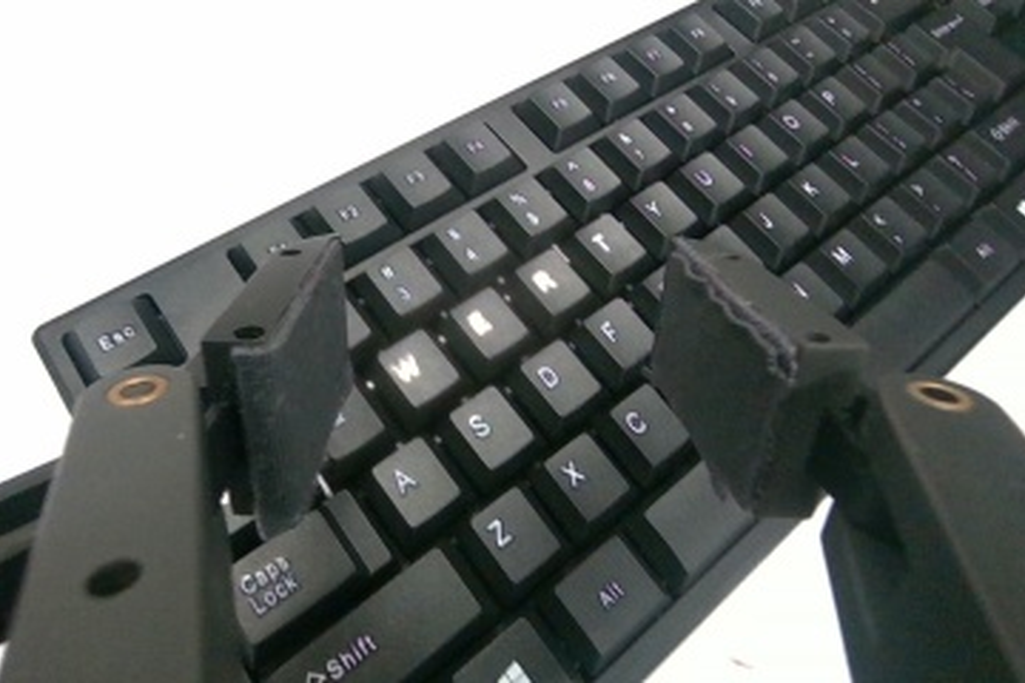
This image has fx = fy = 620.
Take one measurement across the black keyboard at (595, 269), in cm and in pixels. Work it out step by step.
True size ≈ 13.0 cm
Opposite edges: (508, 95), (748, 573)
Apparent size = sqrt((748 - 508)^2 + (573 - 95)^2) = 535 px
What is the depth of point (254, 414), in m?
0.078
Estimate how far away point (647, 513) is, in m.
0.122
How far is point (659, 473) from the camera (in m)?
0.128
